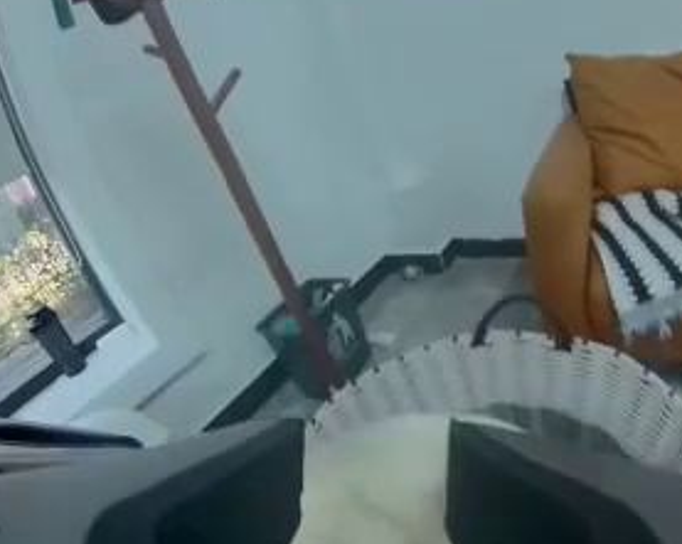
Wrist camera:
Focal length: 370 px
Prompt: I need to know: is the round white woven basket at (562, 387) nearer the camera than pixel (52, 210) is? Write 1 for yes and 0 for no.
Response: 1

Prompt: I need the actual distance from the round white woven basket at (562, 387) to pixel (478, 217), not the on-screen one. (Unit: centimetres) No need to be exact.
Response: They're about 99cm apart.

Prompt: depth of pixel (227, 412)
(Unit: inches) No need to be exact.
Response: Depth: 42in.

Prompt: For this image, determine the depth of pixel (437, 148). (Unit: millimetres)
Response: It's roughly 1264mm from the lens.

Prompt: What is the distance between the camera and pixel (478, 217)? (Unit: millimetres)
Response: Depth: 1332mm.

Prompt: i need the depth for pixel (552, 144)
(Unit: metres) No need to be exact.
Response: About 0.75m from the camera.

